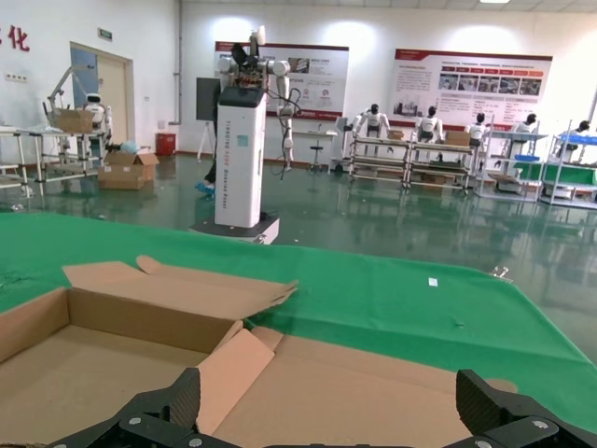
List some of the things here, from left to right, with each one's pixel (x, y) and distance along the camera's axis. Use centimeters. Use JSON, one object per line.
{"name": "metal shelf cart", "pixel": [19, 179], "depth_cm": 442.9}
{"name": "open brown cardboard box", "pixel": [73, 357], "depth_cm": 40.9}
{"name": "white humanoid robot", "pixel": [102, 118], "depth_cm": 501.7}
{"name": "open brown cardboard box", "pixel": [120, 170], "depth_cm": 488.0}
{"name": "red box", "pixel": [165, 143], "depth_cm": 685.9}
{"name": "white humanoid robot", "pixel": [246, 79], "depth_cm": 253.2}
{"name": "black stool", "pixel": [315, 166], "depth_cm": 676.1}
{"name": "red and white poster", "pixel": [319, 73], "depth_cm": 658.4}
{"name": "metal shelf cart", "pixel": [375, 168], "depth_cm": 640.0}
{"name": "white humanoid robot", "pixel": [376, 120], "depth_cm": 629.5}
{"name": "white humanoid robot", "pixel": [429, 129], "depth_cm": 600.2}
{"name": "red and white poster", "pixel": [461, 86], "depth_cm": 623.1}
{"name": "metal shelf cart", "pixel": [464, 169], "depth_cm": 579.6}
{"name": "white humanoid robot", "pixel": [478, 132], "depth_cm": 571.8}
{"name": "metal shelf cart", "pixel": [508, 187], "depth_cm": 565.9}
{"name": "metal shelf cart", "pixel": [563, 178], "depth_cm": 491.1}

